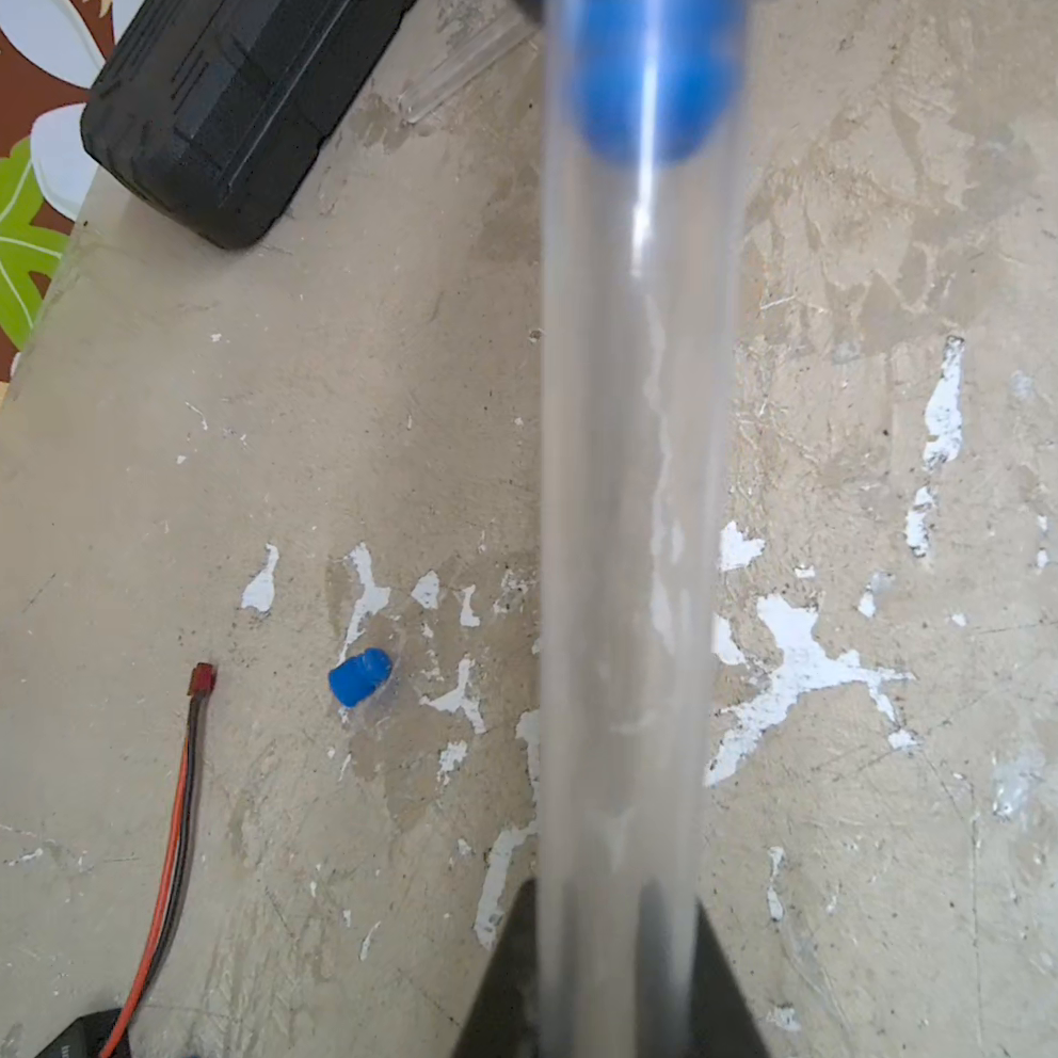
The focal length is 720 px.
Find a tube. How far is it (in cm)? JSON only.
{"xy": [646, 6], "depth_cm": 4.7}
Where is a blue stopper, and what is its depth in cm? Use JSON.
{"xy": [363, 673], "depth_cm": 27.9}
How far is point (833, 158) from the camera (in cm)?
27.2
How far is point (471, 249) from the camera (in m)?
0.343
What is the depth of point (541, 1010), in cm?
6.7
